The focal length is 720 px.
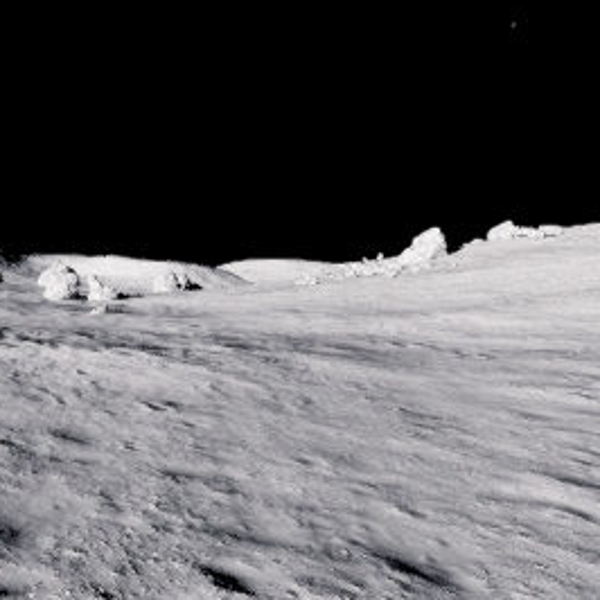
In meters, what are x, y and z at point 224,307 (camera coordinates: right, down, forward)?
(-5.42, 0.45, 49.58)

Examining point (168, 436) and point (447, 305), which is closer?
point (168, 436)

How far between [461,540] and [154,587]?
3.72 meters

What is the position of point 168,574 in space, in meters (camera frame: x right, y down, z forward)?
(-1.29, 2.48, 7.07)

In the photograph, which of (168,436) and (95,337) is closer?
(168,436)

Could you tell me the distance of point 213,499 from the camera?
9392 millimetres

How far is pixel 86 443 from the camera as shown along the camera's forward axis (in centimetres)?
1136

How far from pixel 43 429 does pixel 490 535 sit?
6753mm

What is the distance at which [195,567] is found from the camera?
732cm

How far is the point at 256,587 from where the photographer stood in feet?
23.2

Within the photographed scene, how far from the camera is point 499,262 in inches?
2176

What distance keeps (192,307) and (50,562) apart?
4367 centimetres

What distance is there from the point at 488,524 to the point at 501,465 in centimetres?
291

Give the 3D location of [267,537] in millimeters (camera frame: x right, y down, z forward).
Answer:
(-464, 2461, 8347)

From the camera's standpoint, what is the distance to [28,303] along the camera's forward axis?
171ft

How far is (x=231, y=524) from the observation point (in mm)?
8606

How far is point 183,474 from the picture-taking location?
10.3 metres

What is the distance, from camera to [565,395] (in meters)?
19.2

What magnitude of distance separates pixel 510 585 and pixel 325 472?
11.8ft

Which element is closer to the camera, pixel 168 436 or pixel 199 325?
pixel 168 436

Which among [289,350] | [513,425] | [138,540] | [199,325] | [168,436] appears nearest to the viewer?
[138,540]

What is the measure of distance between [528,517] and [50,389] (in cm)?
962

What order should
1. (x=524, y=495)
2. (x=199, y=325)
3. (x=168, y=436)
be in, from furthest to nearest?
(x=199, y=325) → (x=168, y=436) → (x=524, y=495)
